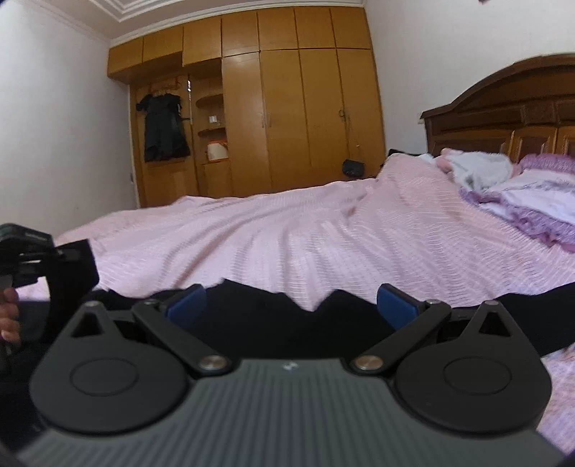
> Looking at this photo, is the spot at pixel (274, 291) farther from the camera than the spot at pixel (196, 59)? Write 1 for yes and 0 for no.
0
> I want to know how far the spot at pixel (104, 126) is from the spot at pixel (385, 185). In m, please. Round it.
They're about 3.2m apart.
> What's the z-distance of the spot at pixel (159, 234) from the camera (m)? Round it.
Approximately 0.8m.
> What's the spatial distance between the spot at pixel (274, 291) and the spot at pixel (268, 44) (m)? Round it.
About 2.9m, straight-line.
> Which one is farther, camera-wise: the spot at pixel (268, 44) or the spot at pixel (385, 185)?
That would be the spot at pixel (268, 44).
